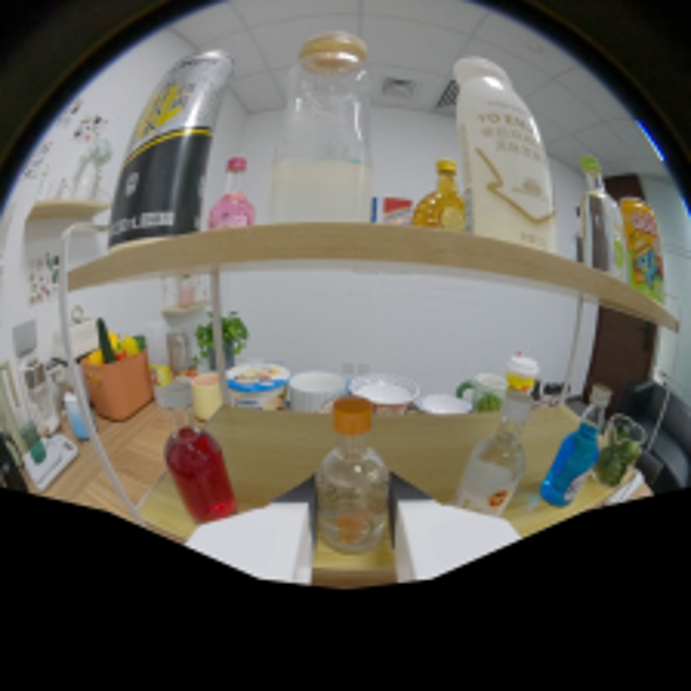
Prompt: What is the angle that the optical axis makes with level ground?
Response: 14 deg

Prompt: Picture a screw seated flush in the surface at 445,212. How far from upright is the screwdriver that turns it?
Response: 81 deg

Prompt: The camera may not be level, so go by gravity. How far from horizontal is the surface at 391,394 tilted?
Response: 3 deg

